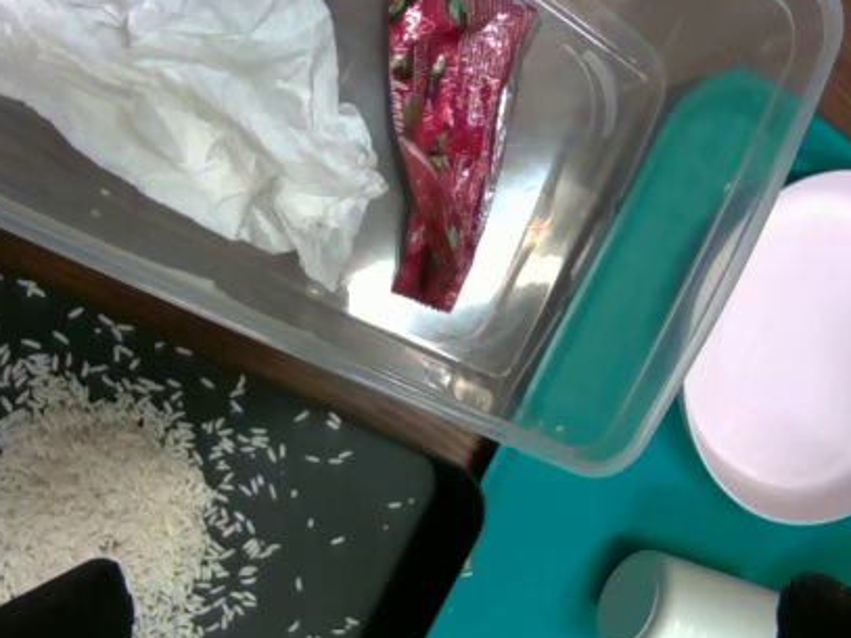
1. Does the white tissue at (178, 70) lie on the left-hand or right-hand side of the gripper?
left
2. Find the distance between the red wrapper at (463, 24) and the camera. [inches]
10.1
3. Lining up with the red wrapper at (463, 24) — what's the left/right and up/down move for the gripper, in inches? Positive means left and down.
(-0.1, -2.9)
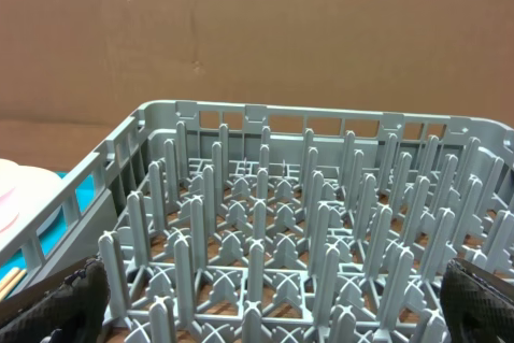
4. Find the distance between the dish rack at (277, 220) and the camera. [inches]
14.9
